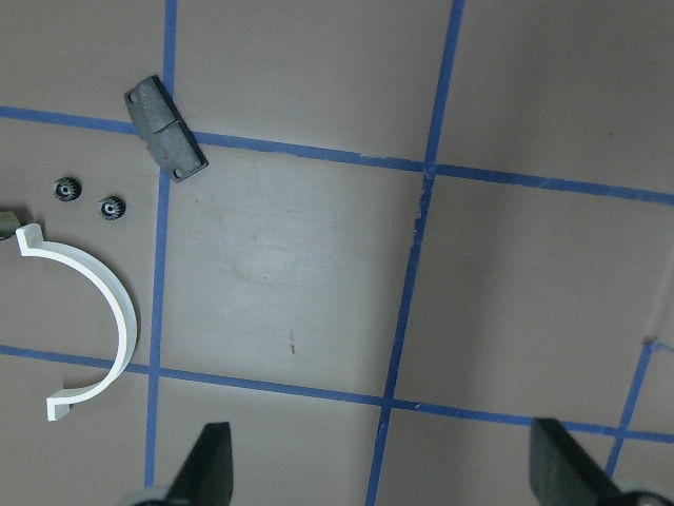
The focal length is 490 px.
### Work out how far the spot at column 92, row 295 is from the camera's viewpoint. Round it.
About 48 centimetres.

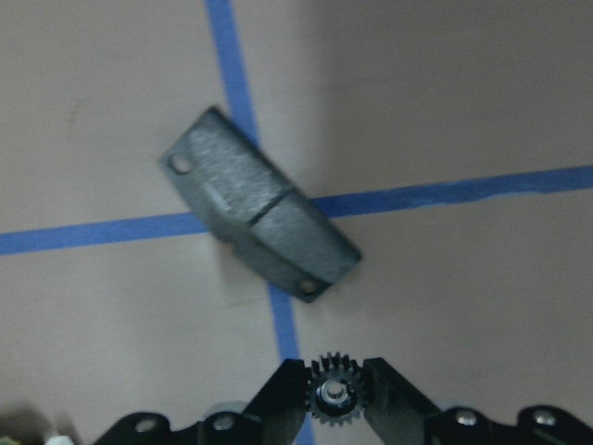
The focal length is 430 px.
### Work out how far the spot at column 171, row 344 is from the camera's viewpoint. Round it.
About 20 centimetres.

